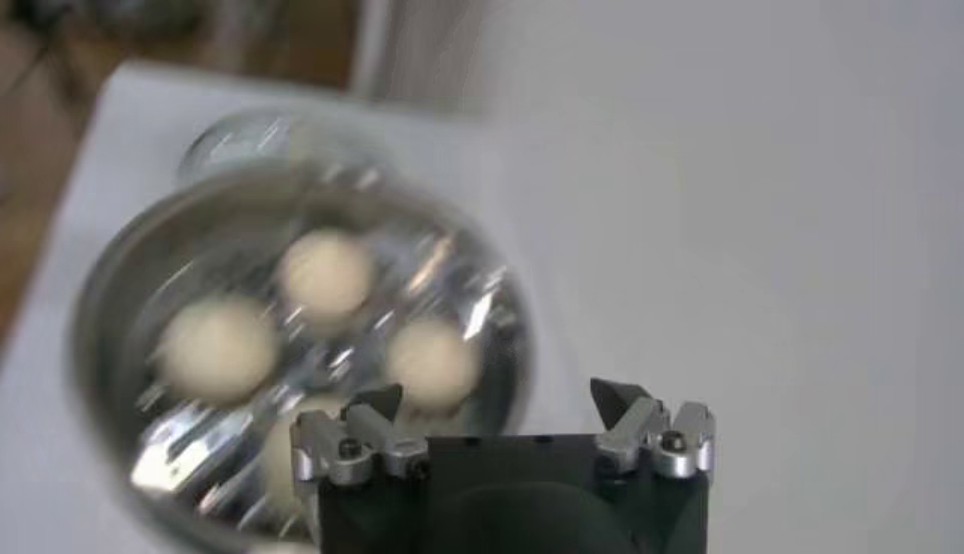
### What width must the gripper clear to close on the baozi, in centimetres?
6.9cm

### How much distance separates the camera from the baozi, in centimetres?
39.9cm

